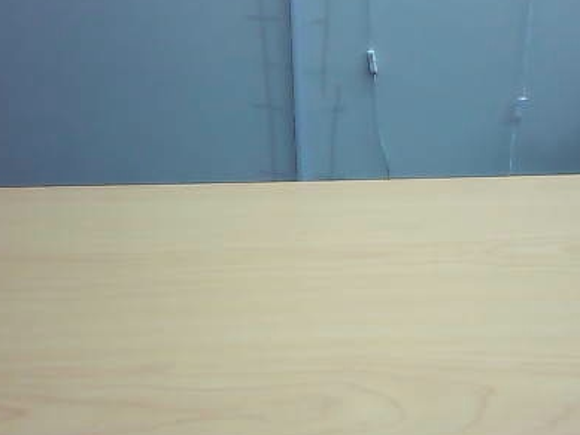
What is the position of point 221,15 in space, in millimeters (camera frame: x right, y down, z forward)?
(-171, -512, 1768)

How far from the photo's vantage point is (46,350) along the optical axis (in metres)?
0.451

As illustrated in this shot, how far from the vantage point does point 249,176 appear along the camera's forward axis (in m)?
1.928

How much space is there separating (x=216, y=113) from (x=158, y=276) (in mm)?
1364

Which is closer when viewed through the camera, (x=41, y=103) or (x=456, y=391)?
(x=456, y=391)

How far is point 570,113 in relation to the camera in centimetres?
181.0

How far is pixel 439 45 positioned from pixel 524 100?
281 mm

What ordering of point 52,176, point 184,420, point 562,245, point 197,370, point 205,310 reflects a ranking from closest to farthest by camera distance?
1. point 184,420
2. point 197,370
3. point 205,310
4. point 562,245
5. point 52,176

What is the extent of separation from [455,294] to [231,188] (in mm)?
309

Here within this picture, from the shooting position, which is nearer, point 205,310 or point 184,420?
point 184,420

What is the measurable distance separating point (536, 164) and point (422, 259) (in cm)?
146.0

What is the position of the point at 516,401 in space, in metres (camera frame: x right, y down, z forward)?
(0.129, 0.105, 0.373)

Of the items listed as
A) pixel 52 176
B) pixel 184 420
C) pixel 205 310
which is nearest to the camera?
pixel 184 420

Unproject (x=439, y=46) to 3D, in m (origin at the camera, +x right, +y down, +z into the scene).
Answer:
(0.392, -0.450, 1.773)

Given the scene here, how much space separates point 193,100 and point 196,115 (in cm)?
4.0

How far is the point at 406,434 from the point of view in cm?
35.4

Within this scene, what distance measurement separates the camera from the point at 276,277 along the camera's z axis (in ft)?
1.737

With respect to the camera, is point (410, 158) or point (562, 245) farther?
point (410, 158)

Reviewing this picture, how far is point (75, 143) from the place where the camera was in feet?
6.230

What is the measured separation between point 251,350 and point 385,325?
0.092 m

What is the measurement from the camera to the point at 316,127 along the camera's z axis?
186.9 cm

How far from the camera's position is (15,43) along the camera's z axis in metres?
1.801

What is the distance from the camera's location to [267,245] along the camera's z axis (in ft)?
1.916
